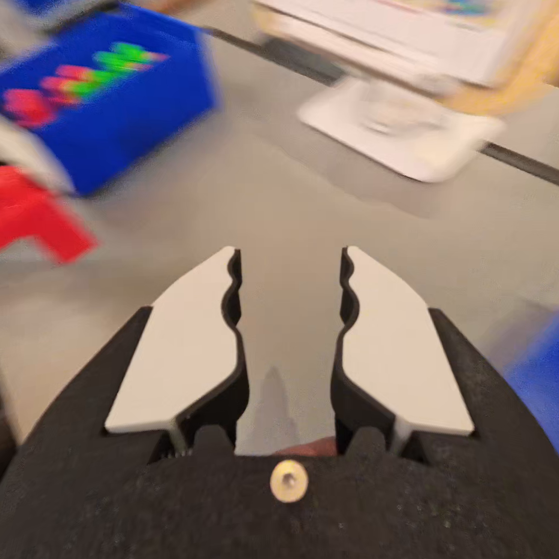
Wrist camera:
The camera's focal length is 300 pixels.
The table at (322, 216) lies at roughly 359 millimeters from the camera.
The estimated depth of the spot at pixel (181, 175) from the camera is 434 millimeters.
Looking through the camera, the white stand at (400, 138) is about 396 millimeters away.
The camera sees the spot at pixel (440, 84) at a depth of 239 millimeters.
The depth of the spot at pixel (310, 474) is 51 millimeters.
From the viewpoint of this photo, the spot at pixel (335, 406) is 78 millimeters away.
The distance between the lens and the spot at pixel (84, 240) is 261 millimeters.
